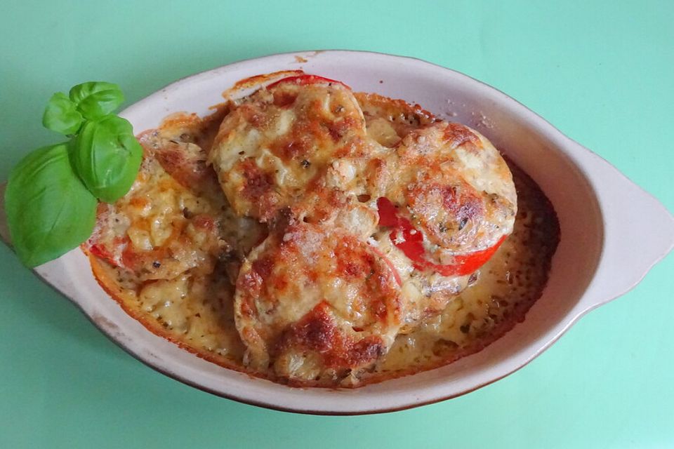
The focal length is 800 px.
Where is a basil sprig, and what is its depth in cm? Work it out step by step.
Position in the image: (71, 172)
Endpoints: (23, 262), (117, 87)
Span in pixels = √((117 − 23)² + (262 − 87)²) = 199 px
Real span ≈ 8.0 cm
Depth = focal length × real span ÷ span in pixels = 800 × 8.0 ÷ 199 = 32.2 cm
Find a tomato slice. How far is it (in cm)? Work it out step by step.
Position in the image: (416, 243)
Endpoints: (380, 221), (478, 267)
Span in pixels = √((478 − 380)² + (267 − 221)²) = 108 px
Real span ≈ 4.8 cm
Depth = focal length × real span ÷ span in pixels = 800 × 4.8 ÷ 108 = 35.6 cm
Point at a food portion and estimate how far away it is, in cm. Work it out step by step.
Position in the image: (323, 234)
Endpoints: (95, 231), (554, 245)
Span in pixels = √((554 − 95)² + (245 − 231)²) = 459 px
Real span ≈ 20.6 cm
Depth = focal length × real span ÷ span in pixels = 800 × 20.6 ÷ 459 = 35.9 cm
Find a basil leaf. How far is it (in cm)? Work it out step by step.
Position in the image: (47, 206)
Endpoints: (47, 261), (48, 147)
Span in pixels = √((48 − 47)² + (261 − 147)²) = 114 px
Real span ≈ 4.5 cm
Depth = focal length × real span ÷ span in pixels = 800 × 4.5 ÷ 114 = 31.6 cm
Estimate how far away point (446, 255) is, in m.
0.350
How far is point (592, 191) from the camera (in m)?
0.364
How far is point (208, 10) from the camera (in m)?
0.440
